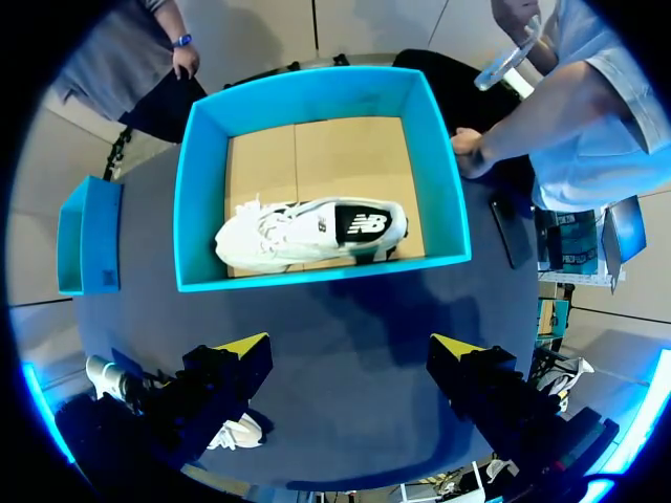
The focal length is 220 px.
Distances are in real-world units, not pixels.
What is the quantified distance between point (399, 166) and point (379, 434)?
1.825ft

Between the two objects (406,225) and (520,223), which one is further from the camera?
(520,223)

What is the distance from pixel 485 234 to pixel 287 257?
1.223 ft

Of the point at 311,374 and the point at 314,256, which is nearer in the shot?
the point at 314,256

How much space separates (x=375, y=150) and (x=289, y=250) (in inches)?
9.71

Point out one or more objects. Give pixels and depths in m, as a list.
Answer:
- white sneaker (315, 232): 0.258 m

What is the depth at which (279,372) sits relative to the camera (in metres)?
0.361

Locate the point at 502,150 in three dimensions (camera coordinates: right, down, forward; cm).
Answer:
(23.7, -16.7, 25.3)

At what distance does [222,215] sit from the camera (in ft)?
1.156

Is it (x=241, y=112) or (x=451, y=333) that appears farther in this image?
(x=451, y=333)

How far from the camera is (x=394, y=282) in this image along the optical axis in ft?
1.221

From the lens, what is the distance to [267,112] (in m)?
0.311

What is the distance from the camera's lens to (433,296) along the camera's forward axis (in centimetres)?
37.6

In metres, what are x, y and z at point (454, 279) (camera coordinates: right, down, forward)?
(0.194, 0.040, 0.378)

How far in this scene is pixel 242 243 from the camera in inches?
11.20

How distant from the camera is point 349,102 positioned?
321 millimetres

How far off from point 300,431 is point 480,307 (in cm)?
46.2

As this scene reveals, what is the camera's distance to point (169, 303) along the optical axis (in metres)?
0.352
